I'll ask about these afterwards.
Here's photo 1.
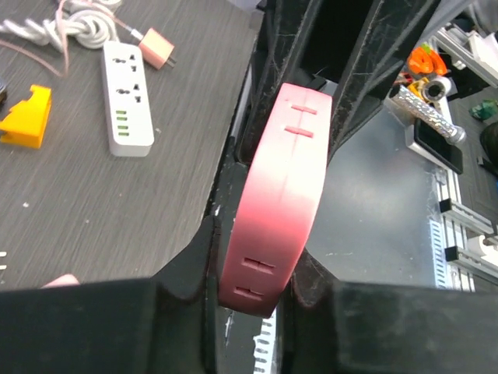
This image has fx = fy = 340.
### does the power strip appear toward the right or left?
left

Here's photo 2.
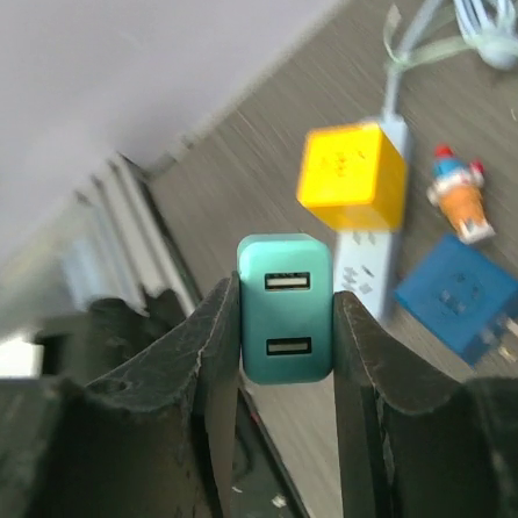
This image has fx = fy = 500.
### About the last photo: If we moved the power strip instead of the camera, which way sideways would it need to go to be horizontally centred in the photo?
left

